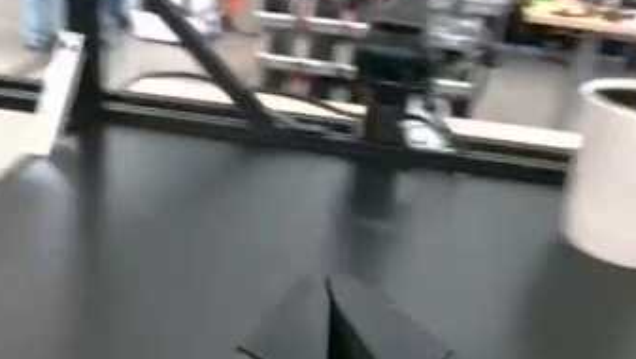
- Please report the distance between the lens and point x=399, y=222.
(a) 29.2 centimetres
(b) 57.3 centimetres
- (b) 57.3 centimetres
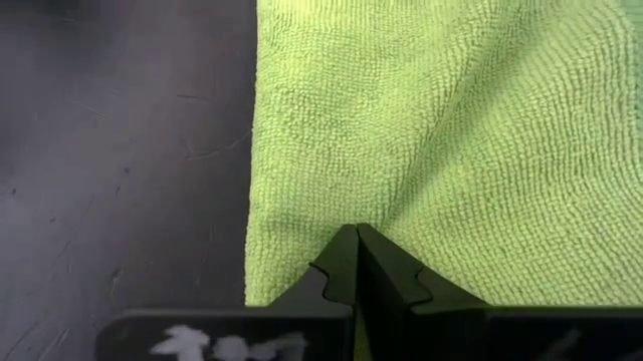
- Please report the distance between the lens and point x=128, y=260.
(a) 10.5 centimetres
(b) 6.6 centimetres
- (a) 10.5 centimetres
